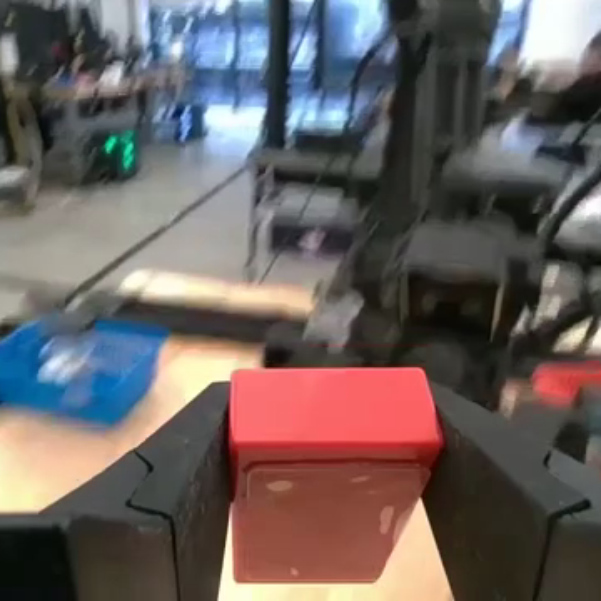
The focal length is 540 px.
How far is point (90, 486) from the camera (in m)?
0.065
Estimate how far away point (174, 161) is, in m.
5.254
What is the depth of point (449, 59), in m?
0.375
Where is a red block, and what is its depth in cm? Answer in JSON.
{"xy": [334, 428], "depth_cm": 8.5}
